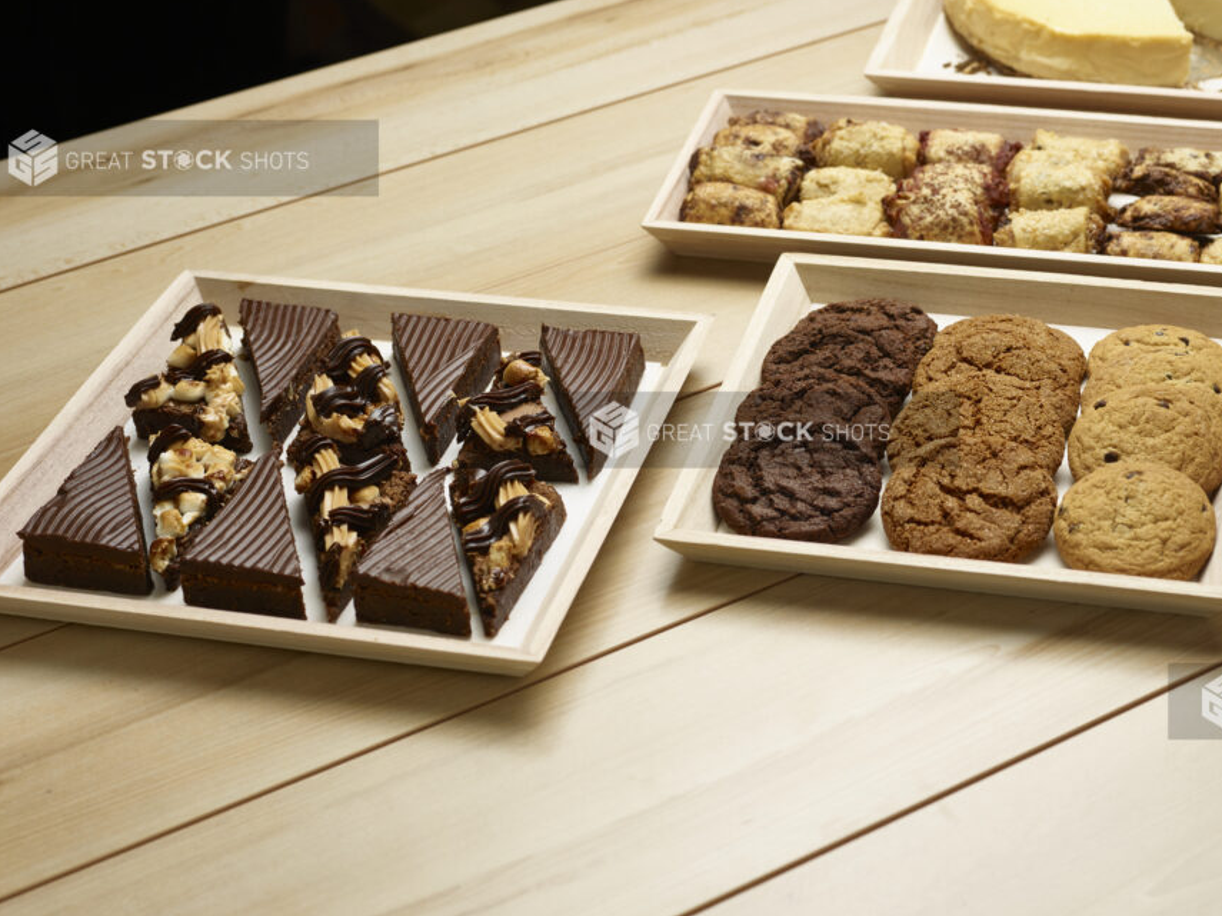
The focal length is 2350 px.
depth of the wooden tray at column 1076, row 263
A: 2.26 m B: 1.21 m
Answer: B
